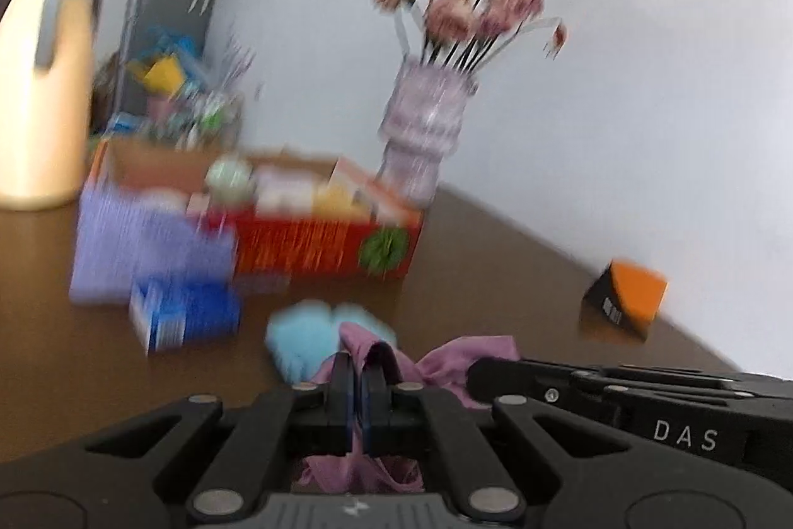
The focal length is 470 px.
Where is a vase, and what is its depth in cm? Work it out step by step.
Location: (422, 121)
Edges: (383, 120), (457, 144)
Size in pixels = sqrt((457 - 383)**2 + (144 - 120)**2) = 78 px
Real size ~ 13.0 cm
Depth = focal length * real size / size in pixels = 470 * 13.0 / 78 = 78.3 cm
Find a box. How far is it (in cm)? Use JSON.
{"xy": [285, 246], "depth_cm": 43.1}
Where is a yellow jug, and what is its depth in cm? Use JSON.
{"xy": [40, 55], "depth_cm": 37.8}
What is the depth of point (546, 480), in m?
0.06
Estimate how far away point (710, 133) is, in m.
0.54
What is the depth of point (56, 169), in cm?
46.2
